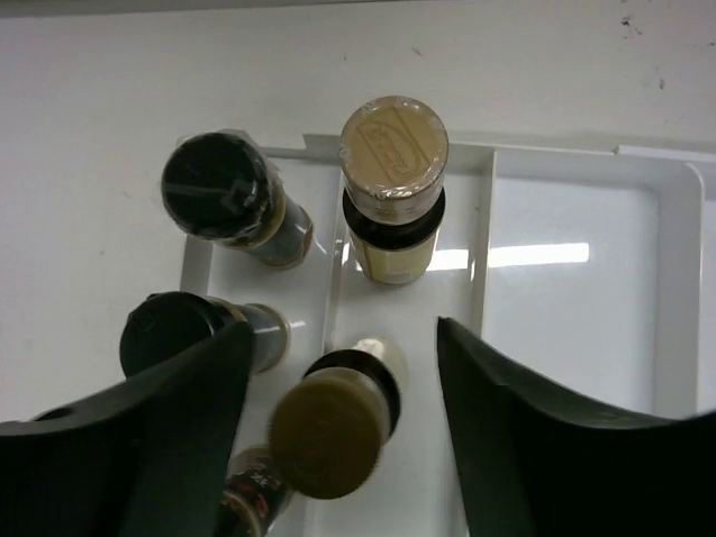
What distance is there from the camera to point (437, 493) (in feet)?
0.792

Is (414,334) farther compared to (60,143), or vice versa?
(60,143)

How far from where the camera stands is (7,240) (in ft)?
0.919

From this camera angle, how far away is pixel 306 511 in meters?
0.245

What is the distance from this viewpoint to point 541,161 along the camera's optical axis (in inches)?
9.66

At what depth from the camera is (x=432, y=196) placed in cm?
12.0

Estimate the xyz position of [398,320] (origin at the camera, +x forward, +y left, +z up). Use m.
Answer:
(0.255, -0.023, -0.030)

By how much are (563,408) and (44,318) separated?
0.994ft

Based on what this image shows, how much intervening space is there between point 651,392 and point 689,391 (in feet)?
0.061

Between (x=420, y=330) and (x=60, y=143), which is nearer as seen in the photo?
(x=420, y=330)

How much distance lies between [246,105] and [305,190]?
0.069 m

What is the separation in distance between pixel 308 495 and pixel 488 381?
0.157 ft

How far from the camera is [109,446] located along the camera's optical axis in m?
0.066

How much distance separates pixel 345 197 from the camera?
0.153m

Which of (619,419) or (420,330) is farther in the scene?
(420,330)

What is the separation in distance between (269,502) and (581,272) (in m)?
0.203

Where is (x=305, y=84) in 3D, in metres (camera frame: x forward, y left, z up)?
(0.279, 0.033, 0.115)

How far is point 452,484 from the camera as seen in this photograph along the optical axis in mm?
241

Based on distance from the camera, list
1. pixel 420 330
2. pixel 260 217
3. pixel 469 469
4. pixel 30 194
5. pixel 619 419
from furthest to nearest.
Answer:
1. pixel 30 194
2. pixel 420 330
3. pixel 260 217
4. pixel 469 469
5. pixel 619 419

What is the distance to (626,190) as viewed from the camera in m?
0.253

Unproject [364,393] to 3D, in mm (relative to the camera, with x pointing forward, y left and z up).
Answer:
(102, -2, -29)

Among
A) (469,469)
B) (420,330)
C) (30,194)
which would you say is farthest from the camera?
(30,194)

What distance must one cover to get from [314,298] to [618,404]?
0.588 ft
